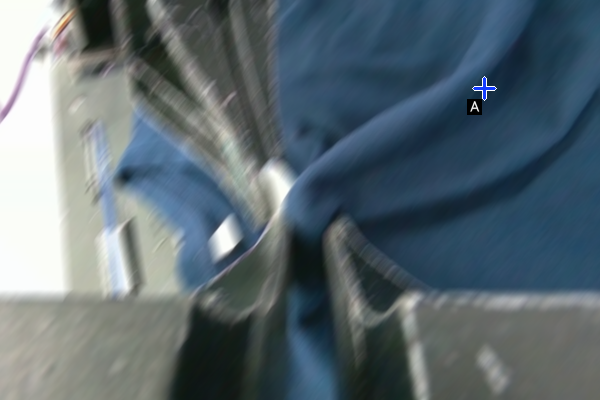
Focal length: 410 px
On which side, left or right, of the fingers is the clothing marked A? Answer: right
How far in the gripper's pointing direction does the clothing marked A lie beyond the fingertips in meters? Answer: 0.052
